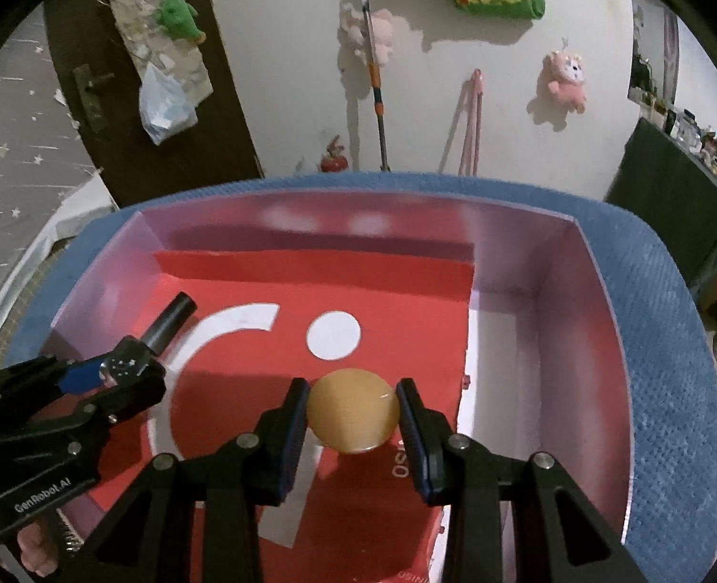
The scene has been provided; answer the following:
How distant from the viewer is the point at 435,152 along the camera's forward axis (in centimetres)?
116.9

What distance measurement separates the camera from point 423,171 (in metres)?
1.264

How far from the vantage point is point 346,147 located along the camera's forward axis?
1262mm

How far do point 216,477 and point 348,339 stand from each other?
0.386 feet

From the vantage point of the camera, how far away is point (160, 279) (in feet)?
0.737

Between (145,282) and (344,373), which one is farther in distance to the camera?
(145,282)

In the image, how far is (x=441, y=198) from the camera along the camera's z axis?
0.138m

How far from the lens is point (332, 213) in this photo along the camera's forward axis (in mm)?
162

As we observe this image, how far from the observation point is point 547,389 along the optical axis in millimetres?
126

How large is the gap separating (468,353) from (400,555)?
0.371ft

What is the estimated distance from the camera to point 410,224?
155 millimetres

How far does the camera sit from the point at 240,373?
0.534ft

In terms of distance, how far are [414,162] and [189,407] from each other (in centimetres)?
132.7

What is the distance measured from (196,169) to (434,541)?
1.264 meters

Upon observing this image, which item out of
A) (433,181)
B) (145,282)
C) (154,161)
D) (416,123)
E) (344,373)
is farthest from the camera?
(416,123)

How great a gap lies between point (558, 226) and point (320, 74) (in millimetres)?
1263

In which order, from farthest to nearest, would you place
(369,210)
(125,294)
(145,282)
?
1. (145,282)
2. (125,294)
3. (369,210)

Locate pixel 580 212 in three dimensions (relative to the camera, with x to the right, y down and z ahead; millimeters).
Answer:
(229, -86, 230)

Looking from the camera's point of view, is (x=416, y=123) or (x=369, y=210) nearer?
(x=369, y=210)

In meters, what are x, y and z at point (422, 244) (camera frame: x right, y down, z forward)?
(0.036, -0.027, 0.163)

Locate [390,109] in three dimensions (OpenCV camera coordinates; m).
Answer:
(0.136, -0.758, 1.042)

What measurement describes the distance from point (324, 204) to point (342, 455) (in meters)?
0.134

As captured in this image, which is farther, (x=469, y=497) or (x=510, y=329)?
(x=510, y=329)
